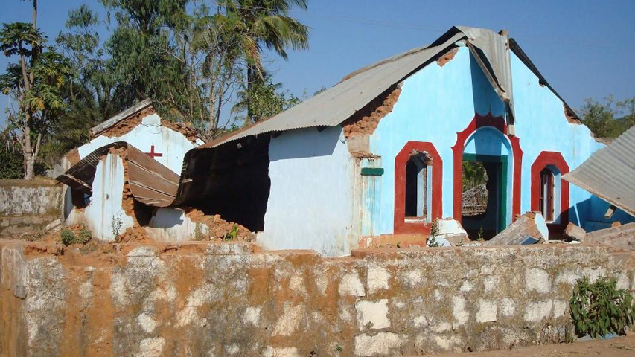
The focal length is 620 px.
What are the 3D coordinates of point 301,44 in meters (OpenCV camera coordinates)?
(-0.71, -5.84, 27.06)

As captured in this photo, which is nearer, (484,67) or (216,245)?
(216,245)

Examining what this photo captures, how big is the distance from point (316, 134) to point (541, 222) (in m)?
4.74

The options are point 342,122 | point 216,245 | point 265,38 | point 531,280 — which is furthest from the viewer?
point 265,38

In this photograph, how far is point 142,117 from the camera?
64.7 ft

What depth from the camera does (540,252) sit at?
6133mm

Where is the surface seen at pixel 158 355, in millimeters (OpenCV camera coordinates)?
(-1172, 1313, 4605)

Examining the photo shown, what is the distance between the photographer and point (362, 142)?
1152 centimetres

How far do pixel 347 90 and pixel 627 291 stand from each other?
8.98m

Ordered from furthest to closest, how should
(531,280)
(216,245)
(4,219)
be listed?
(4,219), (531,280), (216,245)

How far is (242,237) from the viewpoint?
13273 mm

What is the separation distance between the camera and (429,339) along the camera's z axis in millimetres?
5523

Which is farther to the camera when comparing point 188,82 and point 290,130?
point 188,82

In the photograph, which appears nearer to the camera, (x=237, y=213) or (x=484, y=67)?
(x=484, y=67)

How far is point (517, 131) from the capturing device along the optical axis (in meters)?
13.6

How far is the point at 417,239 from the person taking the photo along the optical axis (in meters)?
12.1

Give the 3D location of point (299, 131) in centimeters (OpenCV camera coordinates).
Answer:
(-36, -96, 1269)

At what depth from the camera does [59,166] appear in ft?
67.4

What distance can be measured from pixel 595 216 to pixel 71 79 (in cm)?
2489

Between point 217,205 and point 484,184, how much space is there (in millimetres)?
11782

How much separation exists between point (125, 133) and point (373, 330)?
1604 cm

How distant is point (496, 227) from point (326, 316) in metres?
9.33

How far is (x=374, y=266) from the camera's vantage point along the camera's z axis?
5336mm
